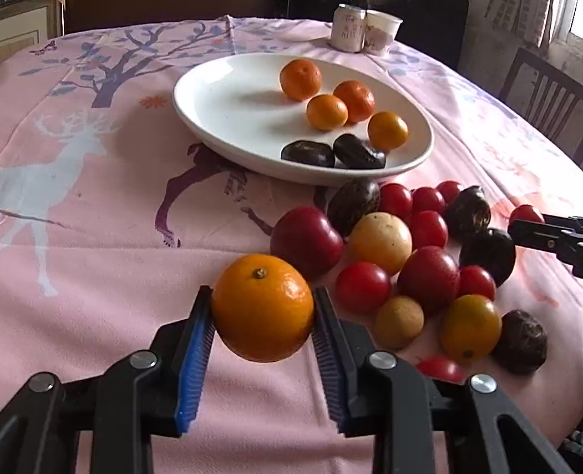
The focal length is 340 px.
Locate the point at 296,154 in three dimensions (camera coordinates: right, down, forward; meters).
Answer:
(0.004, -0.060, 0.245)

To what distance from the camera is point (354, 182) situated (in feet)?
0.719

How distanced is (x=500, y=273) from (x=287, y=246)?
0.150 m

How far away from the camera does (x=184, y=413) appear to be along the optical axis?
6.6cm

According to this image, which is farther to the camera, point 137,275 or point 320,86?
point 320,86

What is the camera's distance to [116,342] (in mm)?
152

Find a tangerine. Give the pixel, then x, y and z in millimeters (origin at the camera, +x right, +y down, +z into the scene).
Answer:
(262, 306), at (-8, 20, 97)

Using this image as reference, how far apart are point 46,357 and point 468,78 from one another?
1.949 meters

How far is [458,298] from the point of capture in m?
0.175

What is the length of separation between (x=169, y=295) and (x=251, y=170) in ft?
0.410

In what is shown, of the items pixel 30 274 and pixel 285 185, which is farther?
pixel 285 185

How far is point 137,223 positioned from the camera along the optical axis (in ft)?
0.701

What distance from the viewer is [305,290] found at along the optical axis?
108mm

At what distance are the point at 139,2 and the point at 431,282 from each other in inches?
52.19

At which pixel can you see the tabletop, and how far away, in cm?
(89, 236), 19.7 cm

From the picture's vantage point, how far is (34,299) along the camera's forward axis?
15.2 cm

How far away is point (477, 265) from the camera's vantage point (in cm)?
21.0

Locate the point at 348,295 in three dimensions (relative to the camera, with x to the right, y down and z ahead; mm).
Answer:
(31, 32, 183)

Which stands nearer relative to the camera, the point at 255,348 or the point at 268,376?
the point at 255,348
